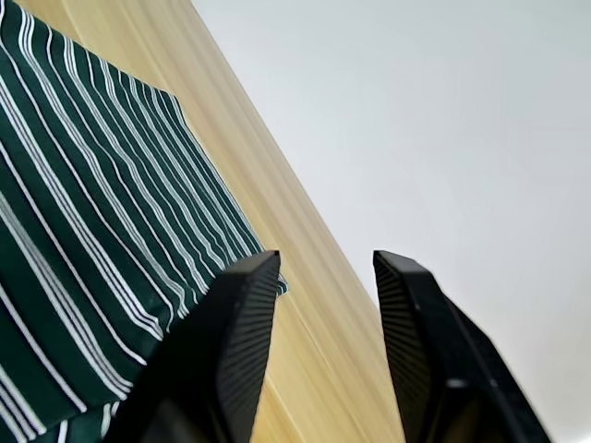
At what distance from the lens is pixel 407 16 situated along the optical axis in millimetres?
556

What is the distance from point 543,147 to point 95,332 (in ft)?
2.432

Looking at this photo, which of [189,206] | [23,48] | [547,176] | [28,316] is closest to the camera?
[28,316]

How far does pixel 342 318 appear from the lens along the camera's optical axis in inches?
18.82

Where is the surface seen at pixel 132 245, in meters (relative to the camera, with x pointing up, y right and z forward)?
(-0.004, -0.121, 0.199)

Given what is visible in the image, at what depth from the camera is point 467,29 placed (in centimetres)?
53.9

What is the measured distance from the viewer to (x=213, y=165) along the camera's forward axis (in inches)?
15.37

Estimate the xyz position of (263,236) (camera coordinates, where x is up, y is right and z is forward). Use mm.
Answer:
(4, -56, 404)

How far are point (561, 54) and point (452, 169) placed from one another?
0.904ft

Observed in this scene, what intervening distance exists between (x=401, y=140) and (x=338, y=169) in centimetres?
14.4

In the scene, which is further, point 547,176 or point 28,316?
point 547,176

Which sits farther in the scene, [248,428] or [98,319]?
[98,319]

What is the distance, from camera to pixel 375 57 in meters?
0.582

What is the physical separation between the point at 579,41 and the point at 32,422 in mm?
859

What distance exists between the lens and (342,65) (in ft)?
1.961

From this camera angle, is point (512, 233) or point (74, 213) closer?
point (74, 213)

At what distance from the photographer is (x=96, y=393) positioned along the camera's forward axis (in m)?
0.139

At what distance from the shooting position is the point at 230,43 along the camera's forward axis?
645 millimetres

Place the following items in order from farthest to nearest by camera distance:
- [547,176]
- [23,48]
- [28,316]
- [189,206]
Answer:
[547,176] > [189,206] > [23,48] > [28,316]

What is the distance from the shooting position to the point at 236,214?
0.376 meters

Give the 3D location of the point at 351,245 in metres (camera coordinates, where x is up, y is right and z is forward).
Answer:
(-0.016, 0.116, 0.666)

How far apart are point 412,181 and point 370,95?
0.666 feet
